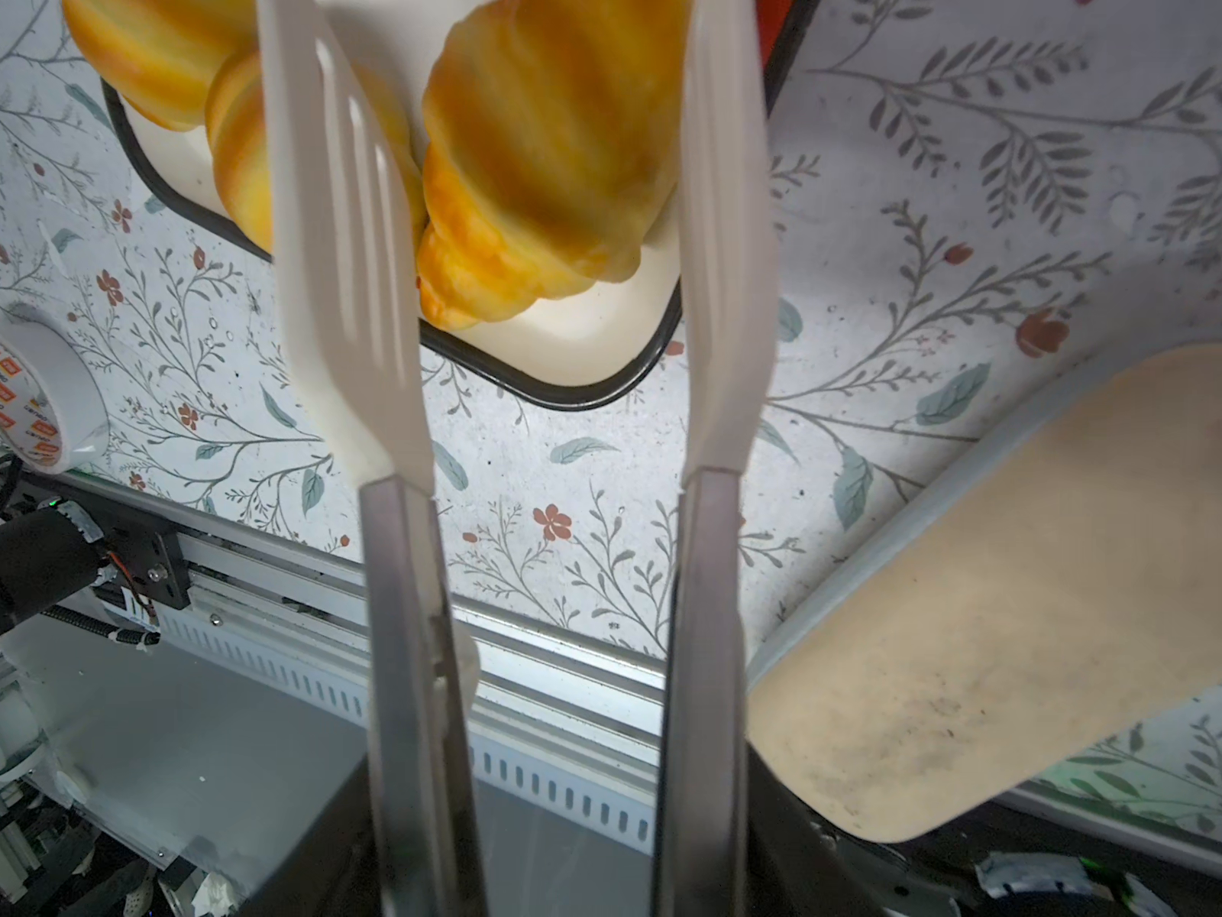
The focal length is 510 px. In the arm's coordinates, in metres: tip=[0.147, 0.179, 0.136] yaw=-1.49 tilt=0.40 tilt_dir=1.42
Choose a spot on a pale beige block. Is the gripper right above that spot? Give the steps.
Pale beige block: at (1027, 594)
Spot straight below the gripper: (688, 467)
Gap right in the image: about 0.097 m
Gap up in the image: about -0.002 m
Image right, in the arm's axes = (cos(yaw), sin(yaw)) = (cos(-1.49), sin(-1.49)) = (0.081, -0.997)
Image up, in the arm's axes = (-sin(yaw), cos(yaw)) = (0.997, 0.081)
Move = gap right * image right + gap up * image up = 0.097 * (0.081, -0.997) + (-0.002) * (0.997, 0.081) = (0.006, -0.097) m
Goal = tip + move = (0.147, 0.179) + (0.006, -0.097) = (0.153, 0.082) m
Length of the move = sqrt(0.006^2 + (-0.097)^2) = 0.097 m
Lined up (within 0.02 m)? 0.097 >= 0.02, so no
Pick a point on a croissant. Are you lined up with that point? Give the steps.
Croissant: at (541, 160)
Spot straight below the gripper: (688, 467)
Gap right in the image: about -0.036 m
Gap up in the image: about 0.098 m
Image right, in the arm's axes = (cos(yaw), sin(yaw)) = (cos(-1.49), sin(-1.49)) = (0.081, -0.997)
Image up, in the arm's axes = (-sin(yaw), cos(yaw)) = (0.997, 0.081)
Move = gap right * image right + gap up * image up = -0.036 * (0.081, -0.997) + 0.098 * (0.997, 0.081) = (0.095, 0.044) m
Goal = tip + move = (0.147, 0.179) + (0.095, 0.044) = (0.242, 0.223) m
Length of the move = sqrt(0.095^2 + 0.044^2) = 0.105 m
Lined up (within 0.02 m)? 0.105 >= 0.02, so no
